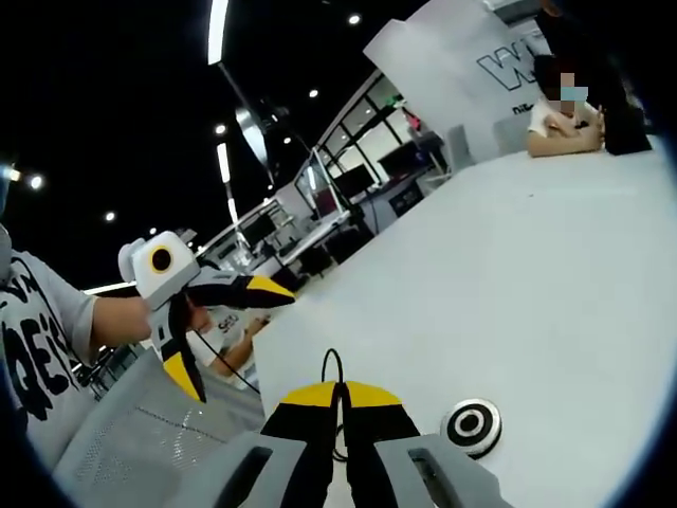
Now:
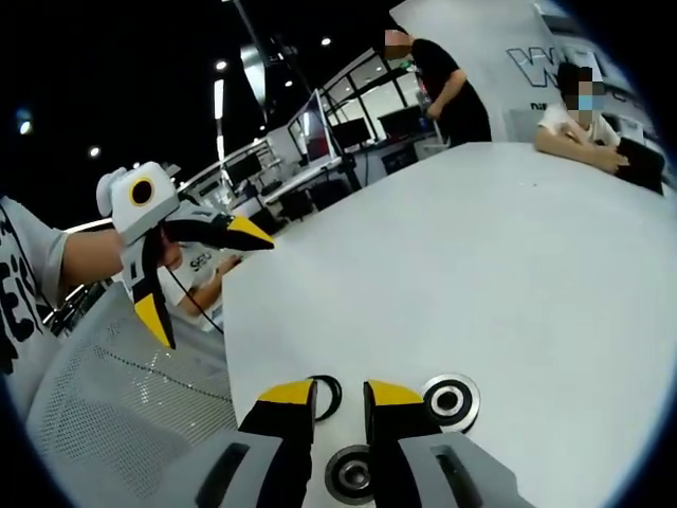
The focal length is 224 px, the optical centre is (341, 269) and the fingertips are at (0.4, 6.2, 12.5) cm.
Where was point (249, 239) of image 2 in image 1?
[269, 296]
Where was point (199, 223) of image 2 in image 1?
[221, 286]
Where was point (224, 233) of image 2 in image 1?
[245, 292]
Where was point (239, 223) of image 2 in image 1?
[259, 282]
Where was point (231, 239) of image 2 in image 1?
[252, 297]
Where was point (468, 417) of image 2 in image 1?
[488, 437]
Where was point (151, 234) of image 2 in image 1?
[176, 299]
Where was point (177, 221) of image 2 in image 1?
[200, 286]
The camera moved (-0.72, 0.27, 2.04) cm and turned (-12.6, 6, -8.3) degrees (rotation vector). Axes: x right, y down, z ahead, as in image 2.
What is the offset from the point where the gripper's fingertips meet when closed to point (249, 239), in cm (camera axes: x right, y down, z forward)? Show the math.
In image 1: (269, 296)
Lens distortion: small
Without the rotation = (269, 296) rotated by (12.6, -6, 8.3) degrees = (242, 234)
Disparity in x = 242 - 249 = -7 px, too small to triangulate
Depth by eye: about 18.1 cm
Right of the camera: about -7.9 cm
Down from the camera: about -2.6 cm
From the fingertips = (right, down, depth) - fingertips = (-7.9, -2.6, 18.1) - (0.4, 6.2, 12.5) = (-8.3, -8.8, 5.6) cm
Would closing now pinch that exact spot? no
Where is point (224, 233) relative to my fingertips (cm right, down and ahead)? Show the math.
In image 1: (245, 292)
Lens distortion: too large to triangulate
Depth by eye: about 17.8 cm
Right of the camera: about -10.3 cm
Down from the camera: about -3.2 cm
From the fingertips = (right, down, depth) - fingertips = (-10.3, -3.2, 17.8) - (0.4, 6.2, 12.5) = (-10.7, -9.4, 5.3) cm
Would closing now pinch that exact spot? no
